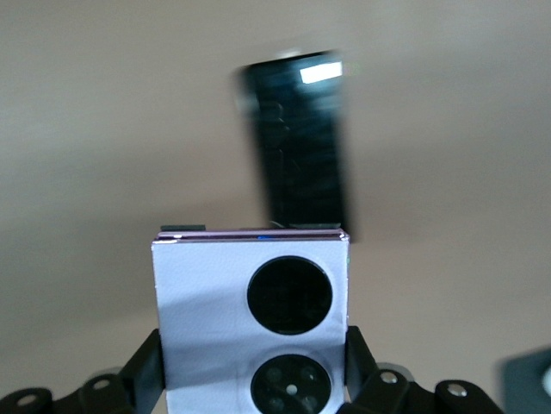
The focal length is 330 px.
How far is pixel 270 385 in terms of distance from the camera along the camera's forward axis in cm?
13.3

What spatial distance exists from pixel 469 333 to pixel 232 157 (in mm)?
314

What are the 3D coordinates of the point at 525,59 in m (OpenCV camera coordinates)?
(0.205, -0.126, 0.274)

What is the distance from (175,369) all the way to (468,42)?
307 millimetres

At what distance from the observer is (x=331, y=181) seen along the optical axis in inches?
11.18

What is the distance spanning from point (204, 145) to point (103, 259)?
0.422 ft

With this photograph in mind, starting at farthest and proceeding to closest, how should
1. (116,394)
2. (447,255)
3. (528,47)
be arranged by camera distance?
(447,255), (528,47), (116,394)

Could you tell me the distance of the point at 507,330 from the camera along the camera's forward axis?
364 millimetres

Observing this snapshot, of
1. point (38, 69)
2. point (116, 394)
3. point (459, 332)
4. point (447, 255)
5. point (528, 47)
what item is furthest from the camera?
point (459, 332)

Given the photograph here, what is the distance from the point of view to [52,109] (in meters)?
0.239

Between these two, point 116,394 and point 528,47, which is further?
point 528,47

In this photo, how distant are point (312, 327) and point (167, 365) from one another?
0.204 ft

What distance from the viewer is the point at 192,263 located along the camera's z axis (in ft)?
0.420

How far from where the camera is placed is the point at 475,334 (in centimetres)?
36.0

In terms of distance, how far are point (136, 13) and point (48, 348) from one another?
0.951ft

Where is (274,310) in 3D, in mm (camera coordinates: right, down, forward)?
(-2, 39, 130)

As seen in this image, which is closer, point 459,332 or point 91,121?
point 91,121

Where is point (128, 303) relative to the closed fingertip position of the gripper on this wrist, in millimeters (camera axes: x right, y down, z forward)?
(-122, 19, 129)

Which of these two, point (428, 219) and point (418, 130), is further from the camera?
point (428, 219)

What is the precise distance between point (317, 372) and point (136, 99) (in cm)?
22.0

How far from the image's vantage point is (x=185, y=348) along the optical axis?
0.443 feet

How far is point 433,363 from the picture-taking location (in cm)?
36.4

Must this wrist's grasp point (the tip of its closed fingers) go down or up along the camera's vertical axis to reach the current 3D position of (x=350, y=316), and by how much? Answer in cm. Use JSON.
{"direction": "down", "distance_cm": 4.2}

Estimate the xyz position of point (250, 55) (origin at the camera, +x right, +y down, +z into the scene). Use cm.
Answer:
(-2.1, -11.5, 24.6)

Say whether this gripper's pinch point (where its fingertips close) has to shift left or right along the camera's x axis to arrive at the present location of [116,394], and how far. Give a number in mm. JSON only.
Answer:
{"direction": "left", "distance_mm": 39}

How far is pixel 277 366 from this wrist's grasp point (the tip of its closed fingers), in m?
0.033

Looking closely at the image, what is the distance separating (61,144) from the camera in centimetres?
24.7
